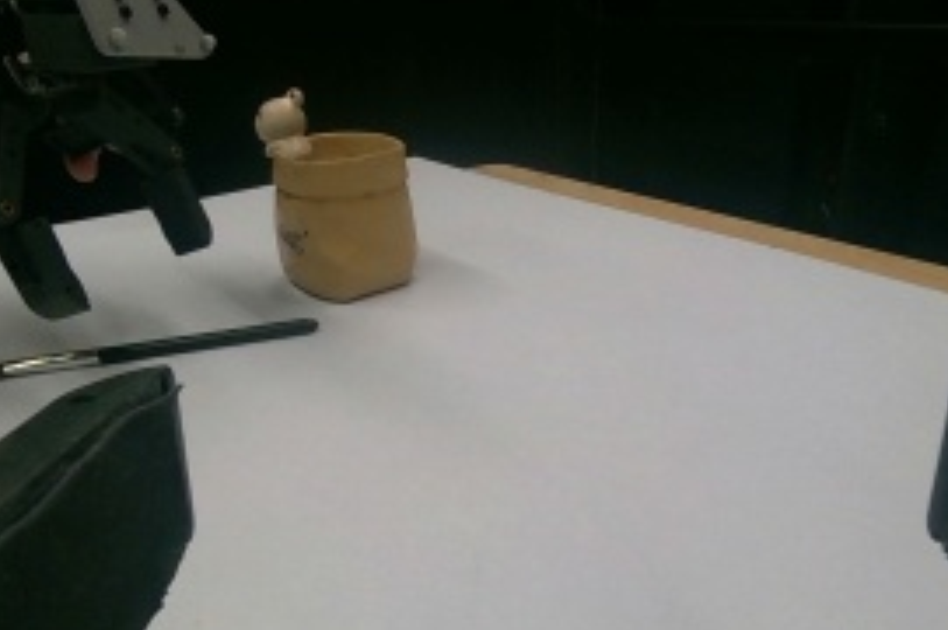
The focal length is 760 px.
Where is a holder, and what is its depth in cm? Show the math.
Location: (344, 215)
Edges: (273, 205), (408, 182)
Apparent span = sqrt((408 - 273)^2 + (205 - 182)^2) = 137 px
Physical span ≈ 7.3 cm
Distance from the camera = focal length * physical span / apparent span = 760 * 7.3 / 137 = 40.5 cm
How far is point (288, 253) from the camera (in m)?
0.416
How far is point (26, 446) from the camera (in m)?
0.066
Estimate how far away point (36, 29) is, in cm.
28.0
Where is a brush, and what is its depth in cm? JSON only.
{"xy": [155, 348], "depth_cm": 35.6}
